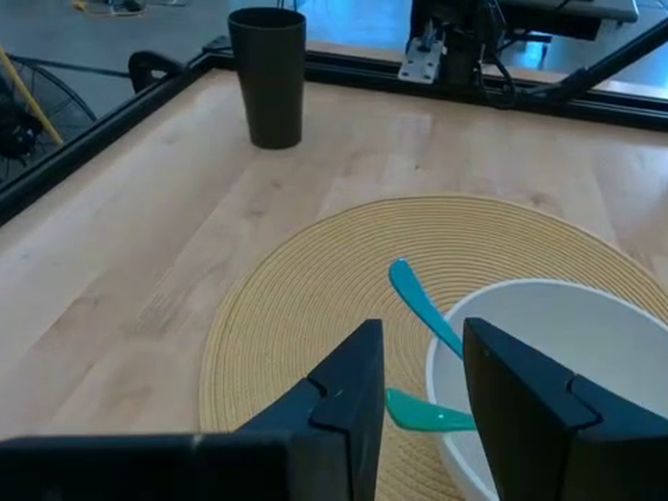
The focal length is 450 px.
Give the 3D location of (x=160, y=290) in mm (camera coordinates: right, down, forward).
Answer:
(-130, 30, 355)

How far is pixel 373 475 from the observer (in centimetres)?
8.4

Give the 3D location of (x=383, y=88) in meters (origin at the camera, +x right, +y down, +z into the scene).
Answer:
(0.071, -0.229, 0.636)

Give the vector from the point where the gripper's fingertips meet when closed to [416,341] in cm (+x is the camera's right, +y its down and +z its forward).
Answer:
(3.8, 4.4, 20.6)

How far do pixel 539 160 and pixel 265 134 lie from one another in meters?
0.313

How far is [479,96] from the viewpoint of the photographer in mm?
608

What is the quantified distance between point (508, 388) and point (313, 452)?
1.75 inches

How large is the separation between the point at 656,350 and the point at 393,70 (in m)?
0.540

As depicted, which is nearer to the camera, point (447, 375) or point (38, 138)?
point (447, 375)

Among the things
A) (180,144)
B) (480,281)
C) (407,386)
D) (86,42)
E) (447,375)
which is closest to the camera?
(447,375)

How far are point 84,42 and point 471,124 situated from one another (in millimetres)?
3285

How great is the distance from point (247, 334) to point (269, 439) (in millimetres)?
291

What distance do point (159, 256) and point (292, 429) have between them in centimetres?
35.2

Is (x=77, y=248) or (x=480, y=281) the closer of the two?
(x=480, y=281)

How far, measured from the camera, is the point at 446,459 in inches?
7.57

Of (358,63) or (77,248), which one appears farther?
(358,63)

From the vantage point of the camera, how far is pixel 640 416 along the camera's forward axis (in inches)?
2.22

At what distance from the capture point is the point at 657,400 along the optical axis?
0.229m

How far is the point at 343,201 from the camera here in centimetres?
44.2

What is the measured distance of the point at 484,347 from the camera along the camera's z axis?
0.085m

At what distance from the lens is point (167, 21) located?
3399 millimetres

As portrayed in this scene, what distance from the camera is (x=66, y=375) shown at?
0.985ft

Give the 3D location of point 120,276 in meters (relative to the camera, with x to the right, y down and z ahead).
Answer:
(-0.165, 0.020, 0.366)

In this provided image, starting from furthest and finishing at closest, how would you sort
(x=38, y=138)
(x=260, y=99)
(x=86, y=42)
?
(x=86, y=42), (x=38, y=138), (x=260, y=99)

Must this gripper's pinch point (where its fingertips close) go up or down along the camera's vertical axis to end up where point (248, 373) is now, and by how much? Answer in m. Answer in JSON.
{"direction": "down", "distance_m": 0.059}

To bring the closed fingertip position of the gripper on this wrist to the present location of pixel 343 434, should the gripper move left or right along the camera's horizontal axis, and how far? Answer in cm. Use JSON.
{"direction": "left", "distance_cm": 2.0}

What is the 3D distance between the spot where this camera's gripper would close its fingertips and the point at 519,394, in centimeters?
4.0
